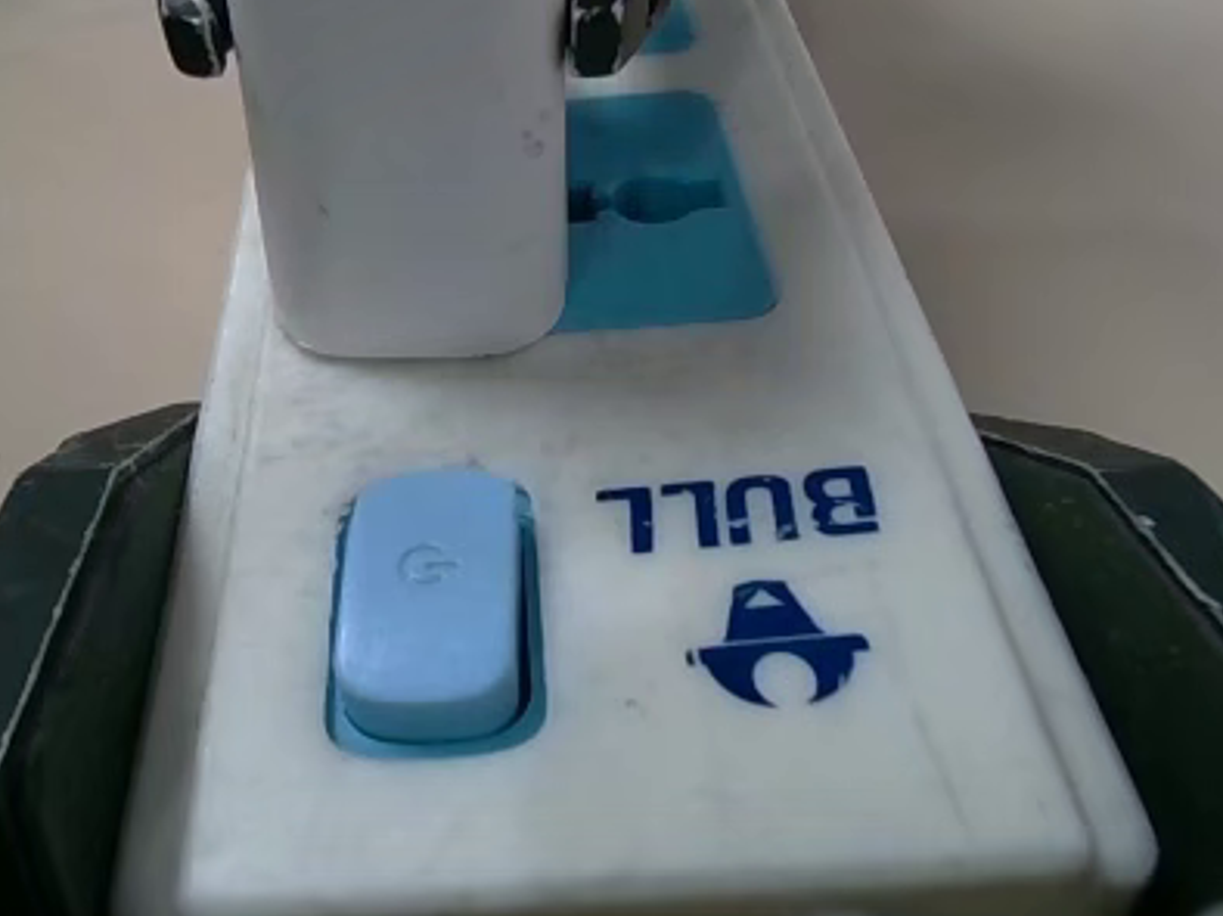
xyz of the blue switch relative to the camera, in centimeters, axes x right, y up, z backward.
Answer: (-0.3, -1.6, -7.2)
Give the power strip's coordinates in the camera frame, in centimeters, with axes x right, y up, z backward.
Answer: (1.2, -1.0, -8.1)
